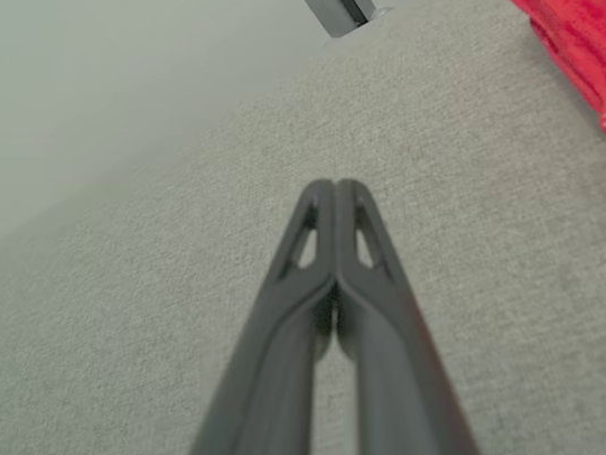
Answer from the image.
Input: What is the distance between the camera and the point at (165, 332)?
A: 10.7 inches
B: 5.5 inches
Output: A
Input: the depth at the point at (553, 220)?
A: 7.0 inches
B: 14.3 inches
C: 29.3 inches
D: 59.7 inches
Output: A
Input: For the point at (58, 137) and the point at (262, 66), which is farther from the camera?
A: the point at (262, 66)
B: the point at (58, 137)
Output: B
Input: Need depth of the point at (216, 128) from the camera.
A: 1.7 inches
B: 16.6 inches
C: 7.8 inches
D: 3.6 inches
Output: B
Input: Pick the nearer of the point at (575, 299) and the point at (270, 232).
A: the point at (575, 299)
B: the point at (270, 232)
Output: A
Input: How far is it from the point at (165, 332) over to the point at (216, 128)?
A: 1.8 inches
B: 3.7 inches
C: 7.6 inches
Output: C
